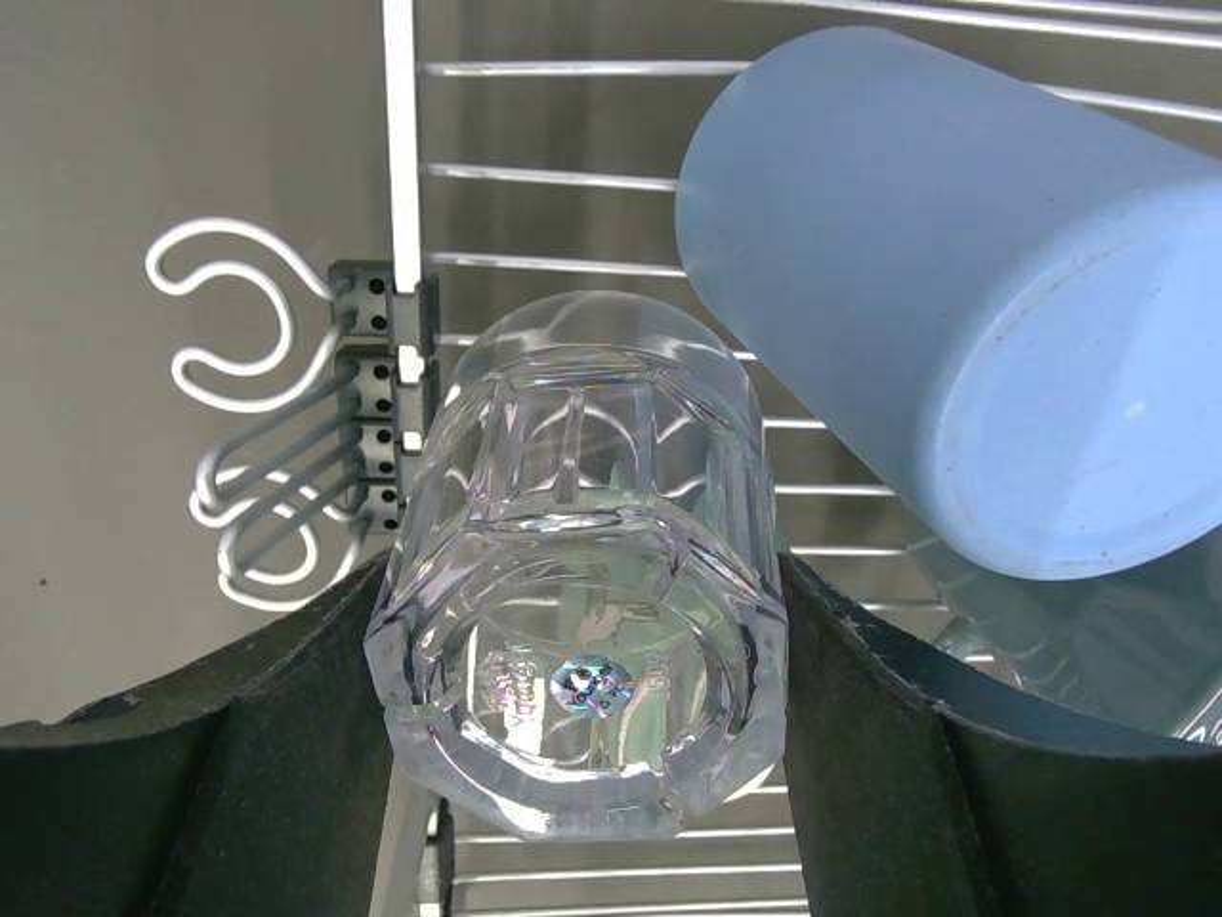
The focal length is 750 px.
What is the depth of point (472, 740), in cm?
11.7
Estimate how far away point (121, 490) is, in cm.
27.5
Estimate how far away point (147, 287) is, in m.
0.246
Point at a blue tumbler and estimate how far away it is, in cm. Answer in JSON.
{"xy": [955, 306], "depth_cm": 9.6}
